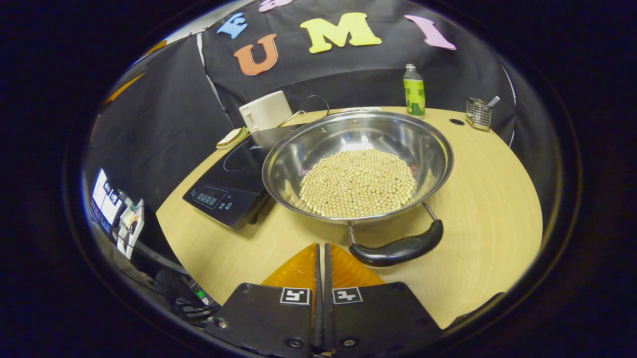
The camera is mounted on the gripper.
(1) Give me the range from the camera to the surface at (369,68).
Solution: 51.0 cm
(2) What's the camera's distance to the surface at (398,195)?
Solution: 20.7 cm
(3) delta depth the surface at (371,111) vs the surface at (380,261)?
Solution: 17.5 cm
(4) From where this photo was taken, how far away is the surface at (385,254)?
Solution: 10.9 cm
(5) Quick one: depth of the surface at (292,64)?
Solution: 59.1 cm
(6) In this image, is the surface at (380,257) over 5 cm away from the camera?
Solution: yes
